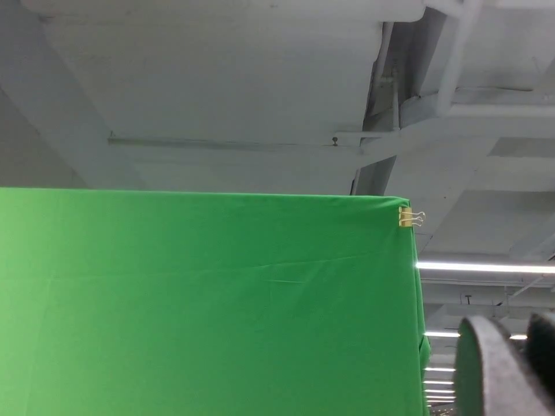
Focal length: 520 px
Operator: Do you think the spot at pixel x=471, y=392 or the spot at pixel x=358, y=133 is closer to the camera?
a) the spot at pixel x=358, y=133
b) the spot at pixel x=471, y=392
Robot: b
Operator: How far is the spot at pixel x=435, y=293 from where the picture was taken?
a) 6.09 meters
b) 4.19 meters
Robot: b
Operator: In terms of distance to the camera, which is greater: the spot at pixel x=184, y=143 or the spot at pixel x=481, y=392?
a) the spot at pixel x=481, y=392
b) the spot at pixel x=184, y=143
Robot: b
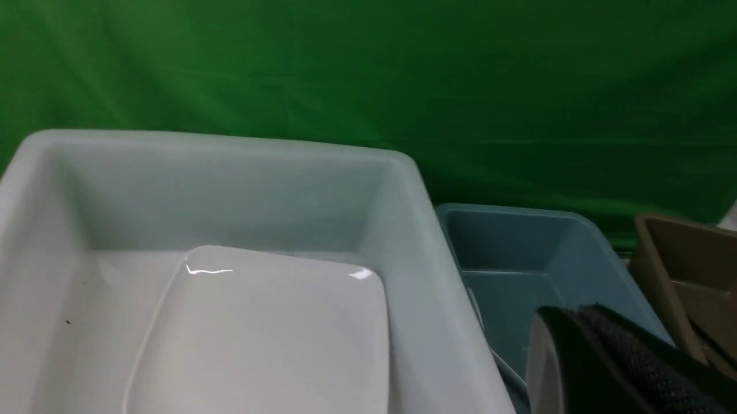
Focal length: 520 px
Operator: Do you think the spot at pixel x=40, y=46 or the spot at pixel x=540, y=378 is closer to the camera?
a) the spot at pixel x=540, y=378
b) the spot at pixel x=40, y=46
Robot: a
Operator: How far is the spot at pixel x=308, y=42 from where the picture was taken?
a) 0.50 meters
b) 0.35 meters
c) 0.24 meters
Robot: a
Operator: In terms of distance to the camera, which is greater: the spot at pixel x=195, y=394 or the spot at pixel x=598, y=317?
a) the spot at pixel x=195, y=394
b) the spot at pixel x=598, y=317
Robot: a
